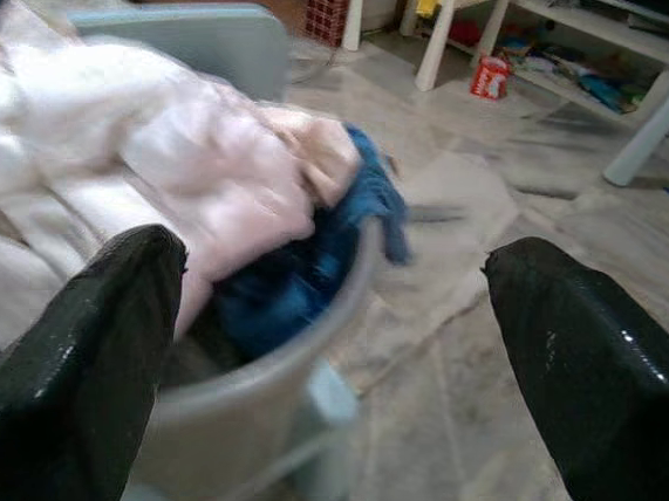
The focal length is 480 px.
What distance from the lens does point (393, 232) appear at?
40.8cm

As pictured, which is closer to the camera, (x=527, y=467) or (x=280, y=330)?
(x=280, y=330)

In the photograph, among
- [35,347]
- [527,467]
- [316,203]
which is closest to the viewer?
[35,347]

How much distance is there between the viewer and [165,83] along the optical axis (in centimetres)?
25.5

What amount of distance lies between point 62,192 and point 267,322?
132 mm

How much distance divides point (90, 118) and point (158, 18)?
10.96 inches

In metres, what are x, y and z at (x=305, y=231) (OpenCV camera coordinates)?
(-0.019, -0.012, 0.318)

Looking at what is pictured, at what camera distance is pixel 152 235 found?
0.296 ft

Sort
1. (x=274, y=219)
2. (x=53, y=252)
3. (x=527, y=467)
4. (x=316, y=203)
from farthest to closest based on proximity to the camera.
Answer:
(x=527, y=467), (x=316, y=203), (x=274, y=219), (x=53, y=252)

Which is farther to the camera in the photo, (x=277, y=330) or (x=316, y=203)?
(x=316, y=203)

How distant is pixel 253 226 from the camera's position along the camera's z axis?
0.268m

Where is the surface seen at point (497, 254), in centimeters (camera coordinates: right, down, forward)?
(3.4, 0.1, 10.2)

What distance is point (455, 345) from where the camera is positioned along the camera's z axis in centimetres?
105.3

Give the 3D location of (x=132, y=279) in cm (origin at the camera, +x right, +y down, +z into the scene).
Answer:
(-3.2, 0.5, 7.7)

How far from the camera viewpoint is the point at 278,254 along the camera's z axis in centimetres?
33.3

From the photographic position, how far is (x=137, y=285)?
0.254 feet

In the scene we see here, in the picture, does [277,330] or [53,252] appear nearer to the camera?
[53,252]

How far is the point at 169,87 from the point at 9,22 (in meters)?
0.180

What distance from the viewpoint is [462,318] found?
3.638 feet

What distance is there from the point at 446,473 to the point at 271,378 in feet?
2.341

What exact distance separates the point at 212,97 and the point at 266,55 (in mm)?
306

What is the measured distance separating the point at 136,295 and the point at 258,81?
1.717 feet

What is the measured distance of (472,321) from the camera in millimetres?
1112
